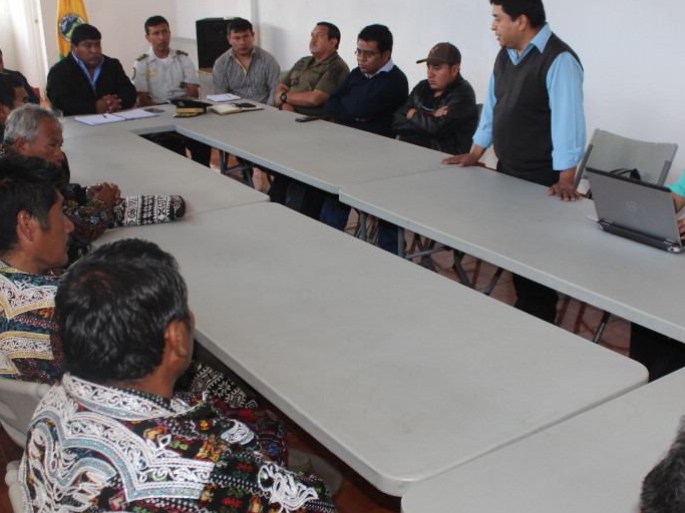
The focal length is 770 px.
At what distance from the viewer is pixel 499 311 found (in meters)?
1.98

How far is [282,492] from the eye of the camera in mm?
1198

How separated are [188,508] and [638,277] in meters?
1.49

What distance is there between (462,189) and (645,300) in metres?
1.14

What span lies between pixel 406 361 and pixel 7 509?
5.12 feet

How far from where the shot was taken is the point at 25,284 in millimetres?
1828

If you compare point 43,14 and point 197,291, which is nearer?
point 197,291

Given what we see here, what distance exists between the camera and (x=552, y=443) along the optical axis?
1.40 metres

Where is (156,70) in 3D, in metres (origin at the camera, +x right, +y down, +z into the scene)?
(-1.39, -1.39, 5.85)

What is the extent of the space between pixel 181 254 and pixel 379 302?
2.32 ft

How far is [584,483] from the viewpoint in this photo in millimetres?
1293

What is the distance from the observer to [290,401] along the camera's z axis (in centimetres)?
158

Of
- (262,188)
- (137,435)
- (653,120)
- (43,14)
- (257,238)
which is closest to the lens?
(137,435)

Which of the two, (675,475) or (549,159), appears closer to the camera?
(675,475)

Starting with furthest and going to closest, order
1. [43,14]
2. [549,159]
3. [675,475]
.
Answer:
[43,14] > [549,159] > [675,475]

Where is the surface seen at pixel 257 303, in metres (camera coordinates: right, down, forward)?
(-0.22, 0.12, 2.04)

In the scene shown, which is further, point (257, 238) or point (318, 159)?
point (318, 159)

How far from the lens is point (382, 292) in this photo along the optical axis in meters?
2.10

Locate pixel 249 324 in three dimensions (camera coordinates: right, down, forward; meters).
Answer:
(-0.23, 0.17, 1.92)

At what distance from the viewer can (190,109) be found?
4.62 meters

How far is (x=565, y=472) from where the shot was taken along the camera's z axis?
132cm

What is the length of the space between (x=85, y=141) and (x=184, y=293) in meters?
2.97

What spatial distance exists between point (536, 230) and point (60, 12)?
7.56 m
